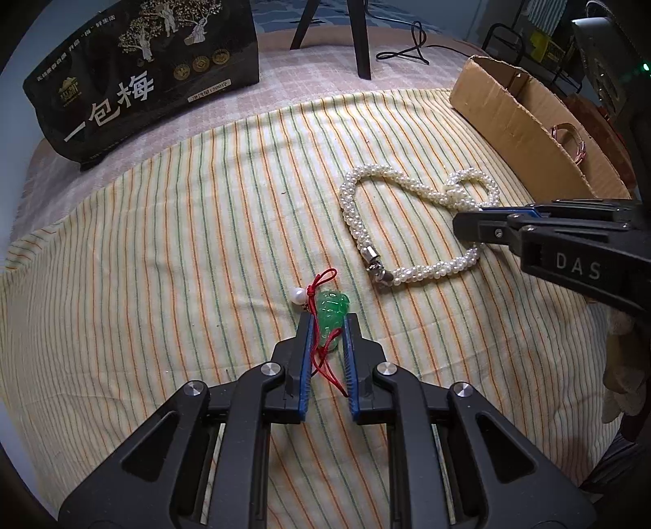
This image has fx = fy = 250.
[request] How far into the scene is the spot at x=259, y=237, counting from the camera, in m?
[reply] About 0.141 m from the camera.
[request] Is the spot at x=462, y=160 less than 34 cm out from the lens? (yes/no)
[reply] yes
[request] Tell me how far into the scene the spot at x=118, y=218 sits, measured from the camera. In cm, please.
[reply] The spot at x=118, y=218 sits about 14.0 cm away.
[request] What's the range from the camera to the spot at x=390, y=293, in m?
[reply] Roughly 0.132 m from the viewpoint.
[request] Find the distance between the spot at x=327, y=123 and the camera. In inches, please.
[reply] Roughly 7.1 in.
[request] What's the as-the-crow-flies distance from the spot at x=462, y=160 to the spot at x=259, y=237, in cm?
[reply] That's roughly 17.0 cm.
